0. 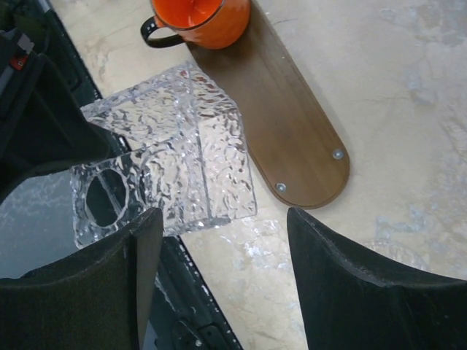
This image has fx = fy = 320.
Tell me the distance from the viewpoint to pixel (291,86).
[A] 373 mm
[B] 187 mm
[A]
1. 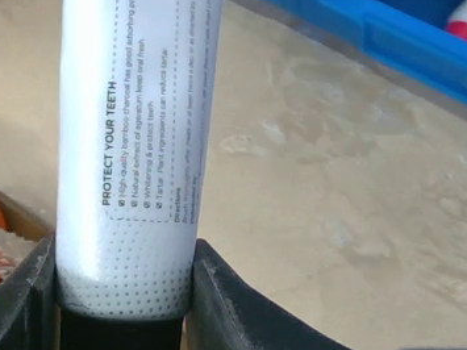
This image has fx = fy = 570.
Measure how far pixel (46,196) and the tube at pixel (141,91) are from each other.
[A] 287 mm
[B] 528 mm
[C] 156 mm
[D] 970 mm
[A]
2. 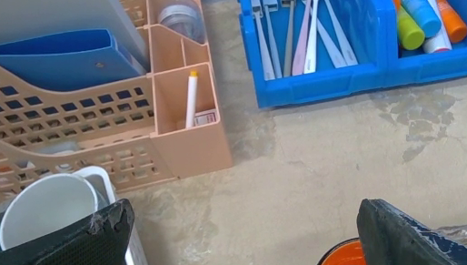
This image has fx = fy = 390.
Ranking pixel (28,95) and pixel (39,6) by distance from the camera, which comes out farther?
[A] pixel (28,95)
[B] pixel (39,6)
[A]
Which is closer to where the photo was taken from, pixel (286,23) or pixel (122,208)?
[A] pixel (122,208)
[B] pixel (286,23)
[A]
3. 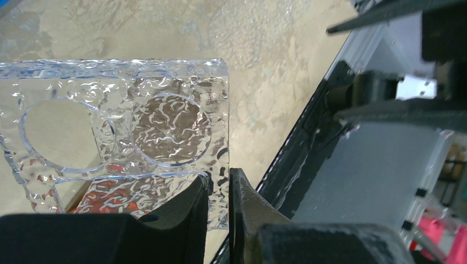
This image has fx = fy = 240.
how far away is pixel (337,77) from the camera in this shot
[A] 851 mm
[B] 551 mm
[B]
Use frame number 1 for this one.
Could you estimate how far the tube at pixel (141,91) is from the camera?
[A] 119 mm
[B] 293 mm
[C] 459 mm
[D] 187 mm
[A]
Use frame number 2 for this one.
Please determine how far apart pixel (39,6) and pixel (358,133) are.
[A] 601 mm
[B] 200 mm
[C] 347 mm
[C]
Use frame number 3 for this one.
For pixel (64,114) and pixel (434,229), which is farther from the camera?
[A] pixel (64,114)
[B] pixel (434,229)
[B]
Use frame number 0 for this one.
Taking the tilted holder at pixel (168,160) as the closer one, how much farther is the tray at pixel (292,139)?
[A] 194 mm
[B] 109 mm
[A]
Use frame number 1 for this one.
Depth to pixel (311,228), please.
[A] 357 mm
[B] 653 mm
[A]
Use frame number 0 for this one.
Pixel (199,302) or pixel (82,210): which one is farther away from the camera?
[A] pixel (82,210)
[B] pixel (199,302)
[B]
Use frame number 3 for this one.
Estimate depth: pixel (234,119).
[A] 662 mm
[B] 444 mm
[B]
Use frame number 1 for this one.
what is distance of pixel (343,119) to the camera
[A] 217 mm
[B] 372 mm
[B]
